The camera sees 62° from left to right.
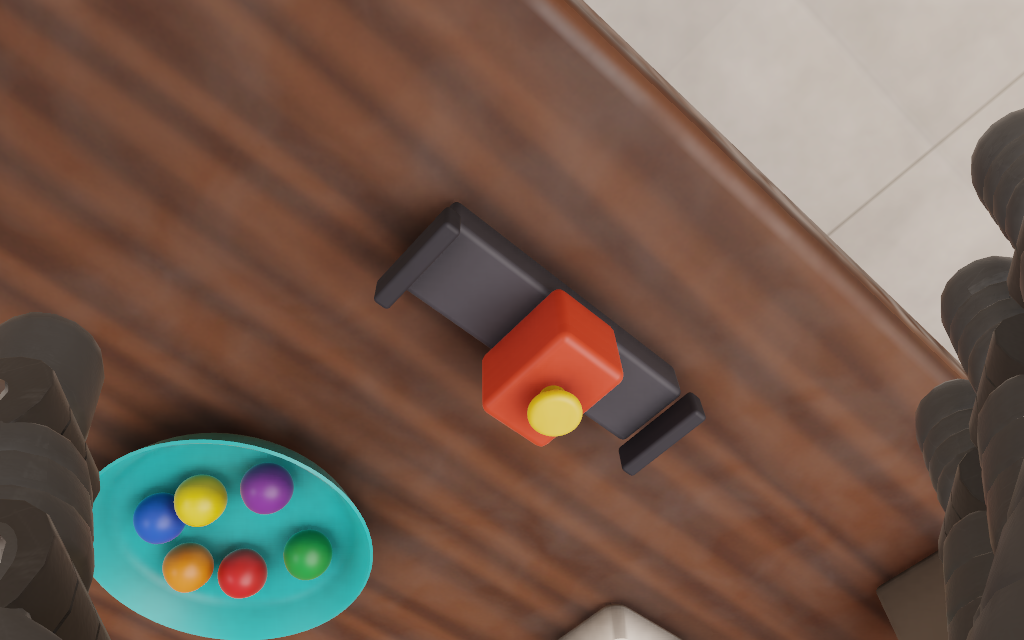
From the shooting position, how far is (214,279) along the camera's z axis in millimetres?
386

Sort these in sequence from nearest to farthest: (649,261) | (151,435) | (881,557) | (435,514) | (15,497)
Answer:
(15,497)
(649,261)
(151,435)
(435,514)
(881,557)

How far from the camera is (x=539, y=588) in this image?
1.674 feet

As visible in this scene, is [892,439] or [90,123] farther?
[892,439]

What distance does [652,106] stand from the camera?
34.9 centimetres

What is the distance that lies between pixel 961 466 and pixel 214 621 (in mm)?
453

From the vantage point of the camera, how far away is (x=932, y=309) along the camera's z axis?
4.727 ft

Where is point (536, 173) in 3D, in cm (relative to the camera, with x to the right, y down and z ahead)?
(1.0, -6.2, 36.2)

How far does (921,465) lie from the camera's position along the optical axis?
464 mm

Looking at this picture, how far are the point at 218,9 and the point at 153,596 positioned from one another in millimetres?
320

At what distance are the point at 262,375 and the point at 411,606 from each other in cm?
18.6

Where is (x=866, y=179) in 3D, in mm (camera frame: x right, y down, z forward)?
(538, -213, 1304)

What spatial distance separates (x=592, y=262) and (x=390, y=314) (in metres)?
0.10

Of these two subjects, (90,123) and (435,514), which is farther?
(435,514)

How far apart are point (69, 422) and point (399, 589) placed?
415mm

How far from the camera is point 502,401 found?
35.3 centimetres

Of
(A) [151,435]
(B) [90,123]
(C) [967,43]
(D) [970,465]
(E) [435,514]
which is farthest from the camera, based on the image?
(C) [967,43]

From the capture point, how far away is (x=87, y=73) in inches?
13.11

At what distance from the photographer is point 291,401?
42.6 cm

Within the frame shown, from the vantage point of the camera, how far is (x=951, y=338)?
128 mm

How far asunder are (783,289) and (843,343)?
47mm

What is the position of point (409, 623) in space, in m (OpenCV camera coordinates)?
(-0.063, 0.185, 0.524)

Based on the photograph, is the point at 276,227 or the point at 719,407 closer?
the point at 276,227
